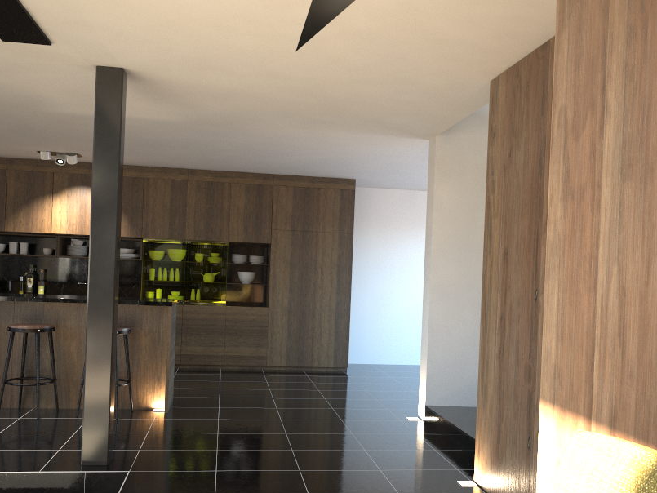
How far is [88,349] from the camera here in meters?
4.88

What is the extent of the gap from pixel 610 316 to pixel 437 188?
17.1 ft

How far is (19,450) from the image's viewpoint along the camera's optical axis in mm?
5203

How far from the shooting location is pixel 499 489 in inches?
171

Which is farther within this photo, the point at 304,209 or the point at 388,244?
the point at 388,244

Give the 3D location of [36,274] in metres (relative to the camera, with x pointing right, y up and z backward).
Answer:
(-4.11, -0.40, -10.28)

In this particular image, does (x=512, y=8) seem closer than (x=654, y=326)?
No

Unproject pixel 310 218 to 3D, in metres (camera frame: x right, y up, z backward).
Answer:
(-0.25, 0.39, -10.04)

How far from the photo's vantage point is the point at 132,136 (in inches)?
299

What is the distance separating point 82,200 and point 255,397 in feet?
12.6

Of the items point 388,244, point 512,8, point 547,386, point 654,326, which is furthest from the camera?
point 388,244

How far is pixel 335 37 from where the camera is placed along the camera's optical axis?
4.15 metres

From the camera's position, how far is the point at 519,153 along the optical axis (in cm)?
432

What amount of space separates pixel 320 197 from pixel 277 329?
191cm

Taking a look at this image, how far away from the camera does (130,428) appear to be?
601 cm

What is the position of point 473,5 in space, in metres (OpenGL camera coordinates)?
(0.71, 1.17, -3.56)

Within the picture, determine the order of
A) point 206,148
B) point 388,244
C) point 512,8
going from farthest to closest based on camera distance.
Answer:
point 388,244 > point 206,148 > point 512,8

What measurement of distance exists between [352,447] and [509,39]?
3254 millimetres

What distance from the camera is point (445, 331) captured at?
22.3 ft

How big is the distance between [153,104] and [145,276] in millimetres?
4507

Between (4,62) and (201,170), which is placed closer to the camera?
(4,62)

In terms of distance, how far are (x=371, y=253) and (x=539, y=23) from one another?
7407 millimetres

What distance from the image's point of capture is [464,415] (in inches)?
249
